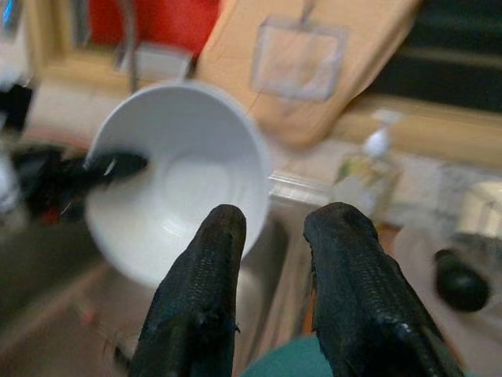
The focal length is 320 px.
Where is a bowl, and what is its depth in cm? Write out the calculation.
Location: (205, 149)
Edges: (86, 210), (265, 147)
Size in pixels = sqrt((265 - 86)^2 + (210 - 147)^2) = 190 px
True size ≈ 17.1 cm
Distance from the camera = focal length * true size / size in pixels = 320 * 17.1 / 190 = 28.8 cm
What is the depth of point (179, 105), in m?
0.29
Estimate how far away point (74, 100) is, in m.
0.68
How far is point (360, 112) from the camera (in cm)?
53.4
